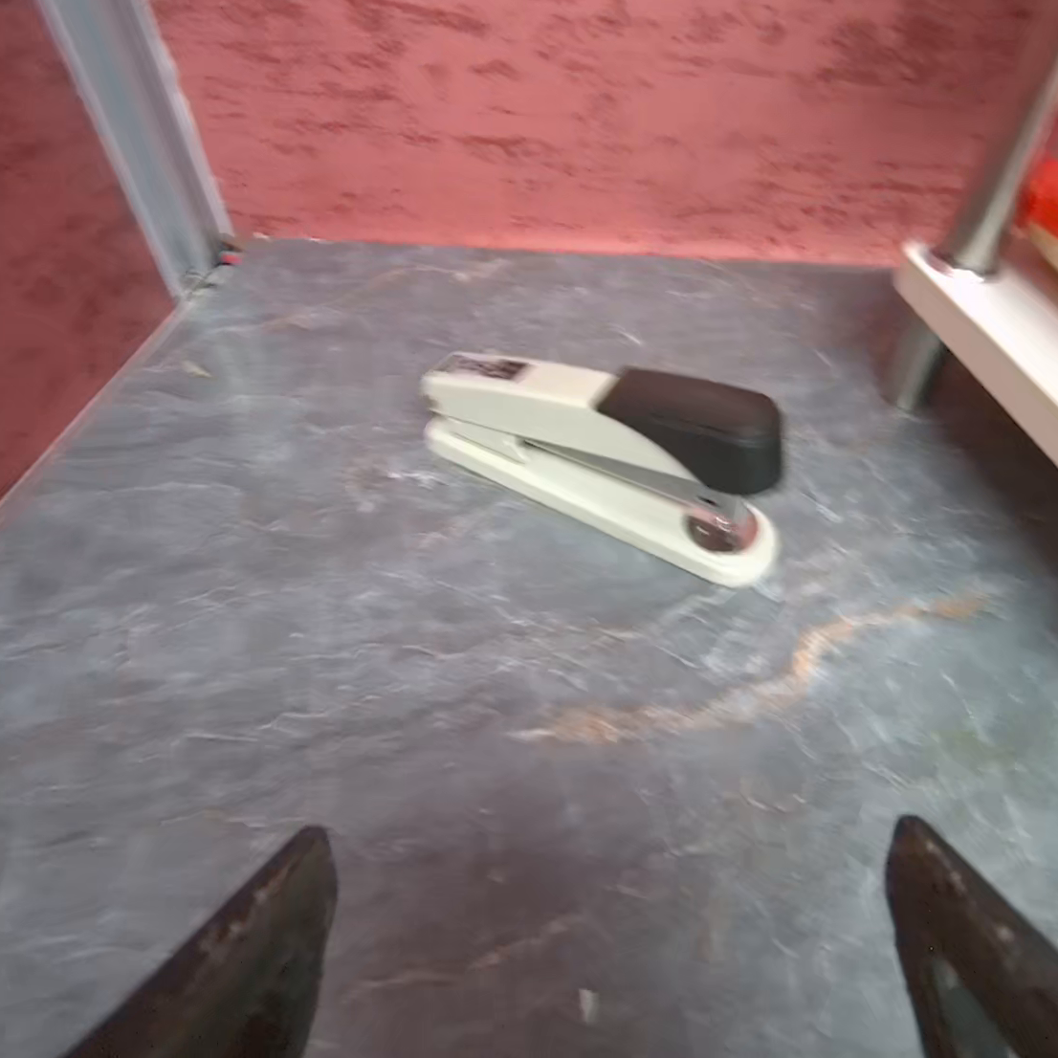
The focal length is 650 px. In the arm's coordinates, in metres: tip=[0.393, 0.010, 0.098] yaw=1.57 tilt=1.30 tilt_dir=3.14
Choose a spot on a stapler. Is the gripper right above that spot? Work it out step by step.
Stapler: pixel (594, 455)
Where the gripper would land: (599, 1009)
Error right in the picture ≈ -0.002 m
Error up in the picture ≈ 0.149 m
Picture right, in the arm's axes = (cos(yaw), sin(yaw)) = (cos(1.57), sin(1.57)) = (0.001, 1.000)
Picture up, in the arm's axes = (-sin(yaw), cos(yaw)) = (-1.000, 0.001)
Move = error right * picture right + error up * picture up = -0.002 * (0.001, 1.000) + 0.149 * (-1.000, 0.001) = (-0.149, -0.002) m
Target = tip + move = (0.393, 0.010) + (-0.149, -0.002) = (0.244, 0.008) m
Distance to move = sqrt((-0.149)^2 + (-0.002)^2) = 0.149 m
Lined up (within 0.02 m)? 0.149 >= 0.02, so no
